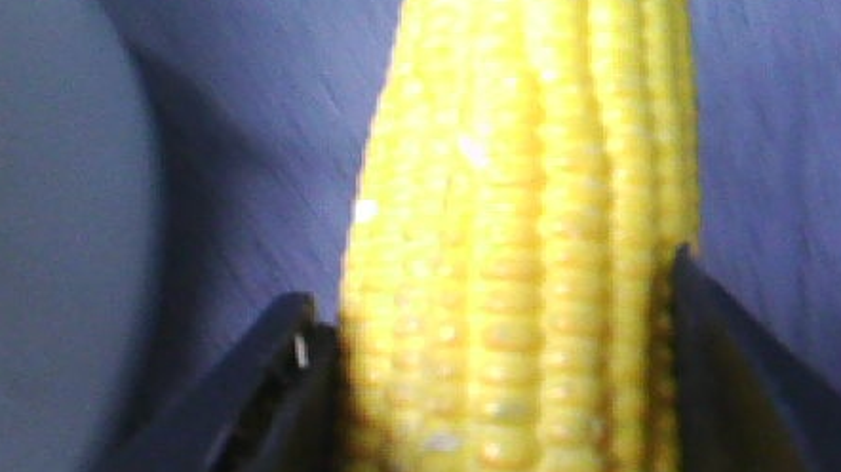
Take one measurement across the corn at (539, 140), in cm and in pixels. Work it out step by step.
Actual size: about 4.0 cm
Edge pixels: (370, 140), (697, 140)
Apparent size = 697 - 370 = 327 px
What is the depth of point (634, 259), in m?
0.099
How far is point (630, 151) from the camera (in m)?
0.105
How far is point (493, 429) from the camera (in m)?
0.086
